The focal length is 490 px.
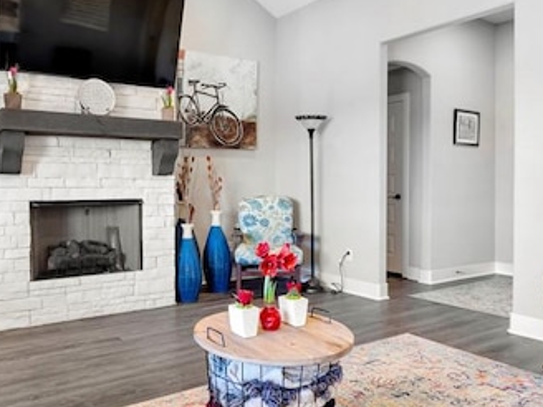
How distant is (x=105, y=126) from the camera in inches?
147

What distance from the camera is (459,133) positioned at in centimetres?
605

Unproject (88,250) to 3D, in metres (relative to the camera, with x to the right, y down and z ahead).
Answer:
(-1.58, 0.41, 4.05)

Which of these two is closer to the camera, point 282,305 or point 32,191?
point 282,305

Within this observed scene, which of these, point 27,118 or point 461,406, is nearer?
point 461,406

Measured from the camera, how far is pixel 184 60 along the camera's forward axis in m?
4.93

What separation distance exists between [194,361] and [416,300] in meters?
2.56

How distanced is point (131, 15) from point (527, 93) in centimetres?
313

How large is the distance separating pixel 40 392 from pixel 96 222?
183cm

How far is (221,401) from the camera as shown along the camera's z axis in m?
1.89

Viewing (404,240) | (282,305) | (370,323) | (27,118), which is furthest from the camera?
(404,240)

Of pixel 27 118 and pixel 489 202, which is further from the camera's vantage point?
pixel 489 202

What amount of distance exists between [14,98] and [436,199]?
179 inches

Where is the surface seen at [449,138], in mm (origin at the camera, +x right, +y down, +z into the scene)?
(2046, -776, 5965)

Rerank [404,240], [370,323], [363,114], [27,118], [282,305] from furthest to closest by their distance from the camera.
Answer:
[404,240]
[363,114]
[370,323]
[27,118]
[282,305]

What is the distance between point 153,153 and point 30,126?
1114 mm

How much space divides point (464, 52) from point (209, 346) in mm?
5452

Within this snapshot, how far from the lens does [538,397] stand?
8.88 ft

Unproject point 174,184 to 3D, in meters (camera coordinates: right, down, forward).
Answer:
(-0.92, -0.18, 4.46)

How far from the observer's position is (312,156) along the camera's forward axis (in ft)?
17.0

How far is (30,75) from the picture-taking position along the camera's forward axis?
3.58 meters

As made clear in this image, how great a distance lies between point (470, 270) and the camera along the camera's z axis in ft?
20.3

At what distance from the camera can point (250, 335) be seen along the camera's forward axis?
196 centimetres
